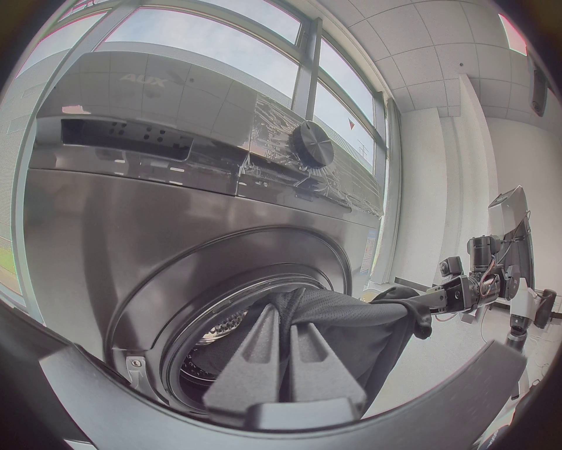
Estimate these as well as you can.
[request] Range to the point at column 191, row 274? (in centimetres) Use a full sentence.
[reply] The distance between the lens and the point at column 191, row 274 is 13 centimetres.
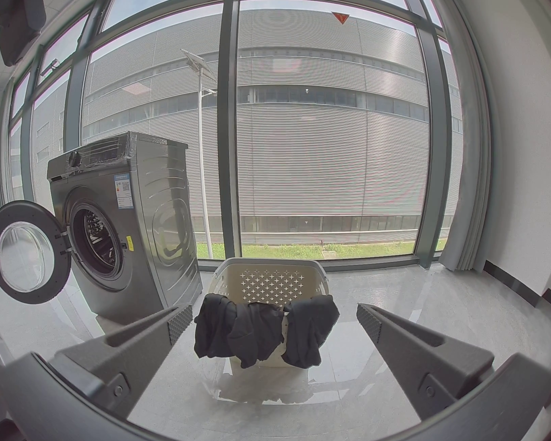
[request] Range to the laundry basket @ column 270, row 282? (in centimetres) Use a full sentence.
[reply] The distance between the lens and the laundry basket @ column 270, row 282 is 72 centimetres.
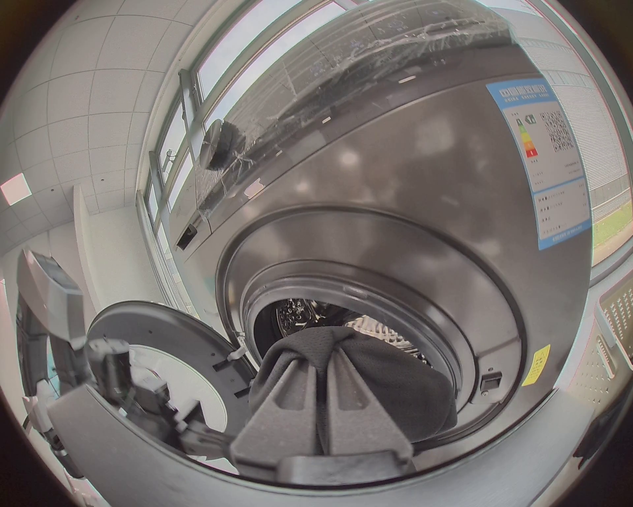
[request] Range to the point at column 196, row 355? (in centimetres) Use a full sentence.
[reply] The distance between the lens and the point at column 196, row 355 is 25 centimetres.
